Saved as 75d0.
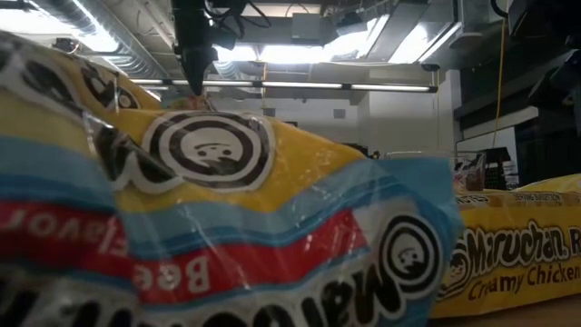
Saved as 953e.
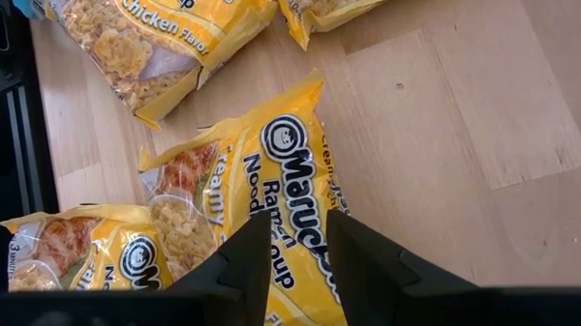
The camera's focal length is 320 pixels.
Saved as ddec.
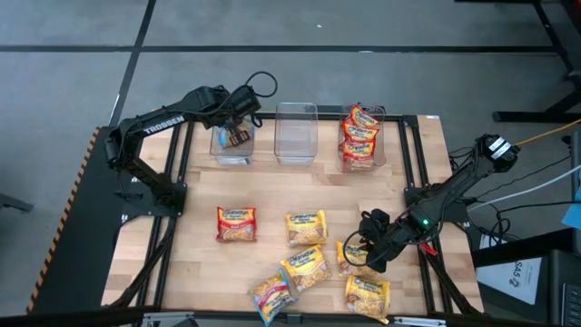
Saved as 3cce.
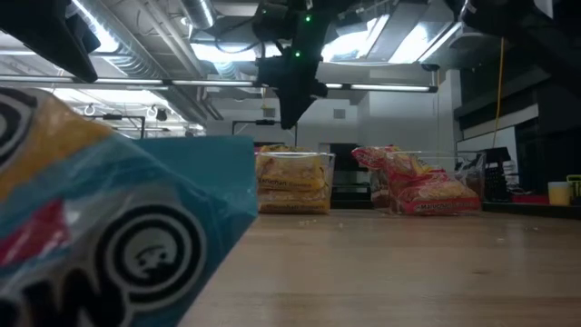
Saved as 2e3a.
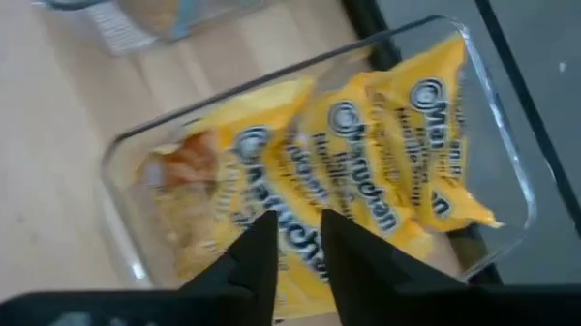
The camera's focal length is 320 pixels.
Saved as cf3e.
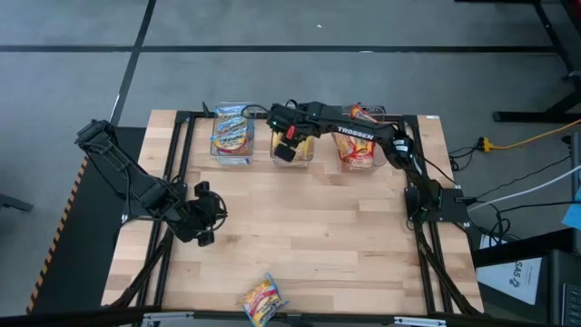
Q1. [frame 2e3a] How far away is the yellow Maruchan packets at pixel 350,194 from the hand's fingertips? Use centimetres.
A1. Approximately 10.7 cm

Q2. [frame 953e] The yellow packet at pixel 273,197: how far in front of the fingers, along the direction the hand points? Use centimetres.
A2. Approximately 4.5 cm

